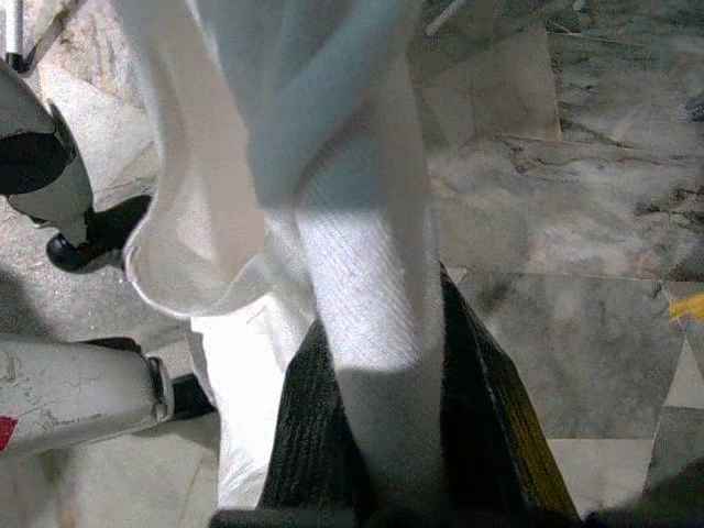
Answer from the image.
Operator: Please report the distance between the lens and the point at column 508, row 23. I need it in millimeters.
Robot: ~1024 mm
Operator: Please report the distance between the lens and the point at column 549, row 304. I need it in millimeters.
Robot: ~842 mm
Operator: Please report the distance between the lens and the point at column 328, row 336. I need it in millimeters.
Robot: ~63 mm
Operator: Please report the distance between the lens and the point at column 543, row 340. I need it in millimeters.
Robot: ~820 mm
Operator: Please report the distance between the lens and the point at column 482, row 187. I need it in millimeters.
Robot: ~892 mm
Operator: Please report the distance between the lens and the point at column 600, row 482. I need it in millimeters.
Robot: ~768 mm
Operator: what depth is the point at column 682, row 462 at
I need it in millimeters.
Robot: ~797 mm
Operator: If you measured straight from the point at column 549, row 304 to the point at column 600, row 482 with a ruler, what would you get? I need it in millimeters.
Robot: ~312 mm
